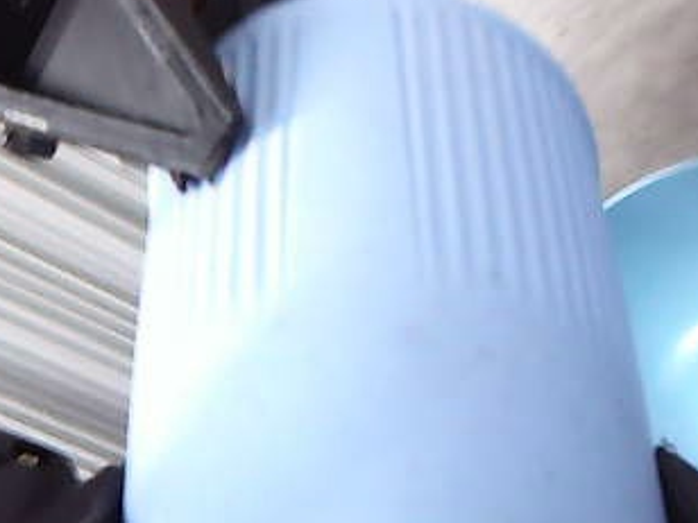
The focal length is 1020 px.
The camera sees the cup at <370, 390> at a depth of 9 cm.
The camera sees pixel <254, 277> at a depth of 10 cm.
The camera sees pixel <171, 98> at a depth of 13 cm.
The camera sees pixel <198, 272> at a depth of 11 cm.
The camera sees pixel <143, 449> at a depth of 10 cm.
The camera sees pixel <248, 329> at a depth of 10 cm.
